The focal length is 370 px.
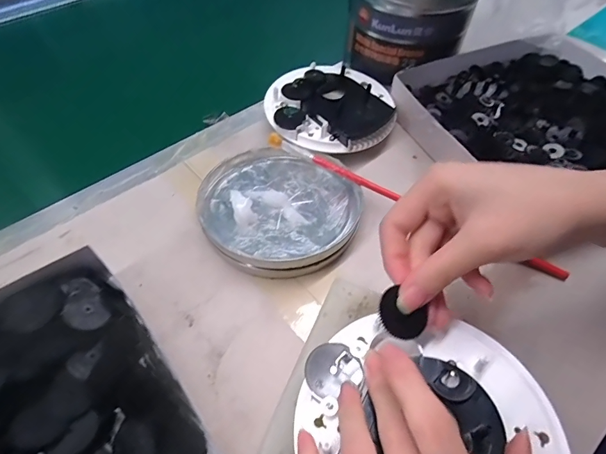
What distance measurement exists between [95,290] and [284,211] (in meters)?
0.144

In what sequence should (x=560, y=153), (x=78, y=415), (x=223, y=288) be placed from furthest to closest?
1. (x=560, y=153)
2. (x=223, y=288)
3. (x=78, y=415)

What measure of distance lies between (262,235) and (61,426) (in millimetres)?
164

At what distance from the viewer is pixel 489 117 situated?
36.6 centimetres

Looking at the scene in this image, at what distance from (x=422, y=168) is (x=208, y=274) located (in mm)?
219

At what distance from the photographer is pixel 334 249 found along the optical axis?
0.272 m

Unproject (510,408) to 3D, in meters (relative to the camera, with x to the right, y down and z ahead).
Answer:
(0.102, 0.089, 0.183)

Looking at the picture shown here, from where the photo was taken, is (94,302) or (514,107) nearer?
(94,302)

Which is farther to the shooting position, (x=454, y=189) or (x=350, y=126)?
(x=350, y=126)

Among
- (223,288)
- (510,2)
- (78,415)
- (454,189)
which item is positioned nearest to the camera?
(454,189)

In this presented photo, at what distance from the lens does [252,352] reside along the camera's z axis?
0.247m

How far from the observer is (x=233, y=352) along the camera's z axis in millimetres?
247

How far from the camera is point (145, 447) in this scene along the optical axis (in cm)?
19.9

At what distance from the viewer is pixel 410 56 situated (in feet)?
1.216

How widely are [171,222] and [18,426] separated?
16.5 centimetres

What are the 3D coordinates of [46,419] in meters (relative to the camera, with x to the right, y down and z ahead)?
(-0.138, 0.103, 0.199)

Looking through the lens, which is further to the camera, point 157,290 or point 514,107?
point 514,107

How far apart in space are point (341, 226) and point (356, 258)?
0.092ft

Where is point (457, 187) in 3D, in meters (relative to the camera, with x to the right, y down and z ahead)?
(0.076, -0.019, 0.182)

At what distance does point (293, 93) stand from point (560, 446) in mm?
312

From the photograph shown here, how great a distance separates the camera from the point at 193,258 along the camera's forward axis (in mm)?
290

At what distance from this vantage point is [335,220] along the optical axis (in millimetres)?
294

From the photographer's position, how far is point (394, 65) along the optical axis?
15.03 inches
